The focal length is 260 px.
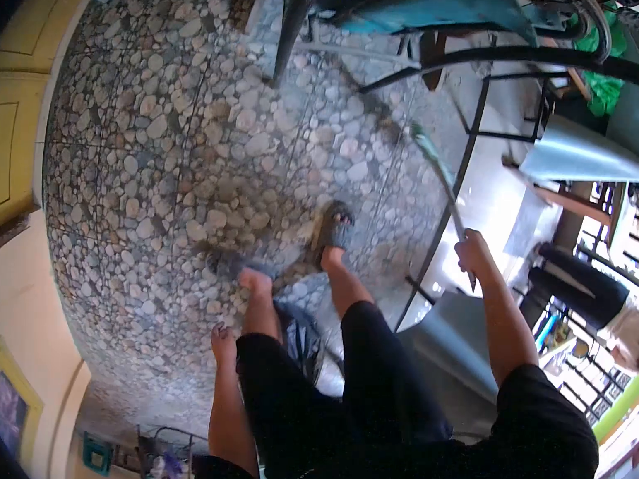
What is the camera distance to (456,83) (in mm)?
923

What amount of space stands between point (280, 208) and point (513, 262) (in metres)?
1.74

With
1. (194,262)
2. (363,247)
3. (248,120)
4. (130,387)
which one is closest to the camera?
(248,120)

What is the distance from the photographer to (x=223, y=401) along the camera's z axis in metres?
0.41

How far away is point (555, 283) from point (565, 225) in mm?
544

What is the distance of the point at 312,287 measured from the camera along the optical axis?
3.802 feet

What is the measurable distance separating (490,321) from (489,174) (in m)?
1.14

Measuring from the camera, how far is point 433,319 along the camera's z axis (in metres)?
0.83

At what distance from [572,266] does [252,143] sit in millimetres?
2735

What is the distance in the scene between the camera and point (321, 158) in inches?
36.71

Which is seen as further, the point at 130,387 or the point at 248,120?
the point at 130,387

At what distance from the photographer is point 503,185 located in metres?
1.22

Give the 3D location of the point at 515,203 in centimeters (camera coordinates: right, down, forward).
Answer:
(127.9, -23.2, 129.0)

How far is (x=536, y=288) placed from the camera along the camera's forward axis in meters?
1.64

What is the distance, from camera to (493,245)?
1396mm

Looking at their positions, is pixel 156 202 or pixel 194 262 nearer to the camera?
pixel 156 202

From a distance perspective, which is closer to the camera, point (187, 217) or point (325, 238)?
point (187, 217)

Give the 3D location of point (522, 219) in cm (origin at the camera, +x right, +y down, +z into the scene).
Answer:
(138.7, -13.3, 133.8)

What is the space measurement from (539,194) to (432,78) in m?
1.15

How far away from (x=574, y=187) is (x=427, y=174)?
5.931ft

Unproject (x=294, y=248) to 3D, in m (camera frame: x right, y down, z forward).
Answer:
(-0.104, 0.037, 1.046)

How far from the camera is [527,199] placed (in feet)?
4.14

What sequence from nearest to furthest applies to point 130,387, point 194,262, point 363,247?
1. point 194,262
2. point 363,247
3. point 130,387
